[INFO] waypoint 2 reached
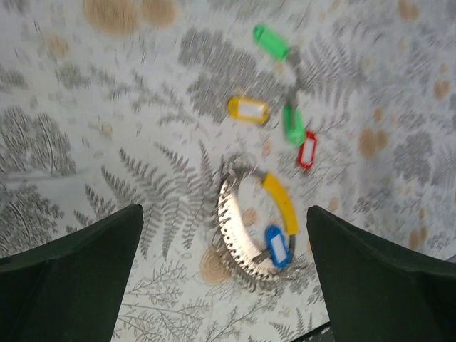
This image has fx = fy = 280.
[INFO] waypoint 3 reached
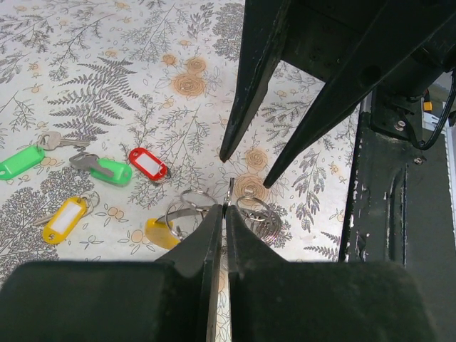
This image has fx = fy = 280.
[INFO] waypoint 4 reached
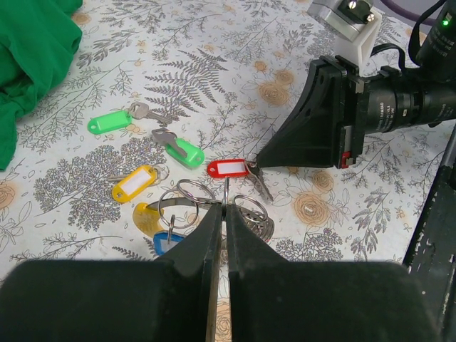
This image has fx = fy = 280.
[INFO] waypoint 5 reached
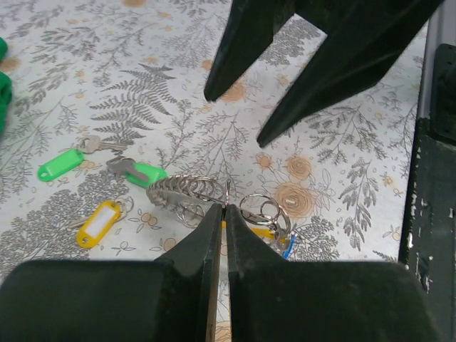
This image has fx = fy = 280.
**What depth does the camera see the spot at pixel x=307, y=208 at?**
275 millimetres

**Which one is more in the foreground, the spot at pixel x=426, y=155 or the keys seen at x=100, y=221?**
the keys seen at x=100, y=221

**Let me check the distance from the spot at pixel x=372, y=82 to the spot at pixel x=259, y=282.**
152 millimetres

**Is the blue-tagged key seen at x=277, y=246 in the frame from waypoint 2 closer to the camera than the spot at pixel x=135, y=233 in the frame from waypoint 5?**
no

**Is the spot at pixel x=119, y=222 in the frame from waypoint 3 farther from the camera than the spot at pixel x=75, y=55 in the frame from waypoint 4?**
no

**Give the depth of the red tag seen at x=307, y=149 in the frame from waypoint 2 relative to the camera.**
333 millimetres

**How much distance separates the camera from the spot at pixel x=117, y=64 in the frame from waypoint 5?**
377 millimetres

